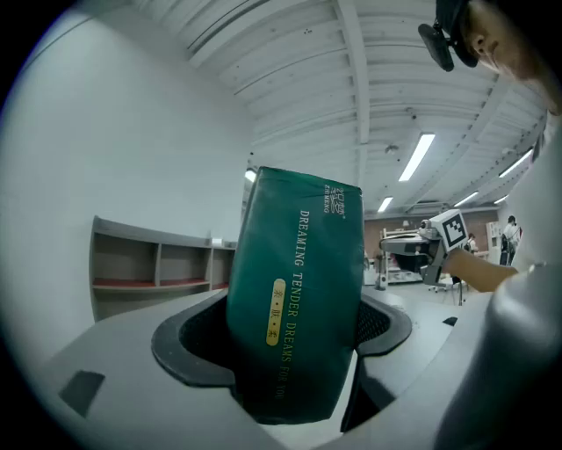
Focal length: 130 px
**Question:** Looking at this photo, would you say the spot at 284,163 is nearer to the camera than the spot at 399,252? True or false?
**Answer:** false

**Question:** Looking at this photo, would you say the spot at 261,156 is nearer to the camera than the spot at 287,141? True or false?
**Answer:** false

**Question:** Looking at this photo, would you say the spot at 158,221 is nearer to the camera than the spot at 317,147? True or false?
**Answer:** true

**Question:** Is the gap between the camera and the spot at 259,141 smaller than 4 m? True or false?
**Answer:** true

